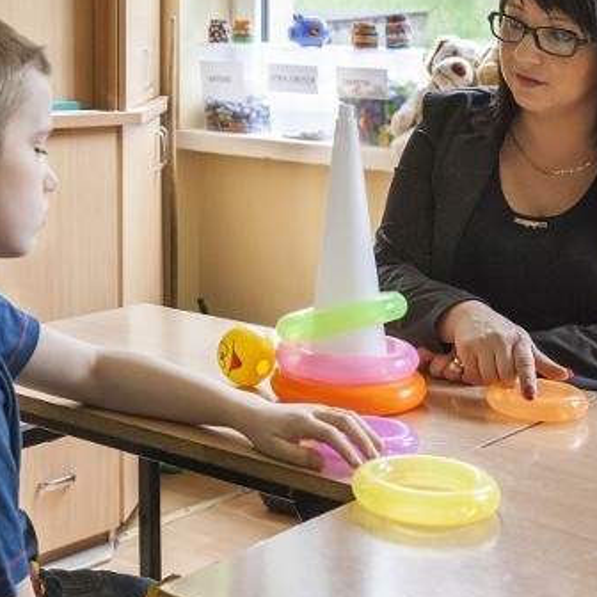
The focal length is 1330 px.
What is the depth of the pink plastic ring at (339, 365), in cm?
160.2
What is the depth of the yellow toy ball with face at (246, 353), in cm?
169.5
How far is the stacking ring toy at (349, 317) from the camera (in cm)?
158.7
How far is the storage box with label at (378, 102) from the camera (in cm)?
322.7
